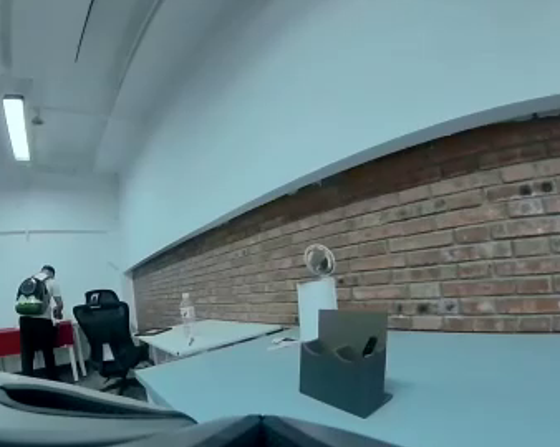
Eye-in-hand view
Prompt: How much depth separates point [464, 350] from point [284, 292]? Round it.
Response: Around 0.7 m deeper.

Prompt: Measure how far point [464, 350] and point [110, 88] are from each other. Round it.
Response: Somewhere around 3.2 m.

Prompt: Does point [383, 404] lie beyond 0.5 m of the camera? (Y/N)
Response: N

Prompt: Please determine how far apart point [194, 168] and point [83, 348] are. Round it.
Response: Looks like 2.8 m.

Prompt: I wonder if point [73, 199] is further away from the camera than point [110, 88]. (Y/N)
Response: Y

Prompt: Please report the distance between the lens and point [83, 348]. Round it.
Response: I'd say 2.4 m.

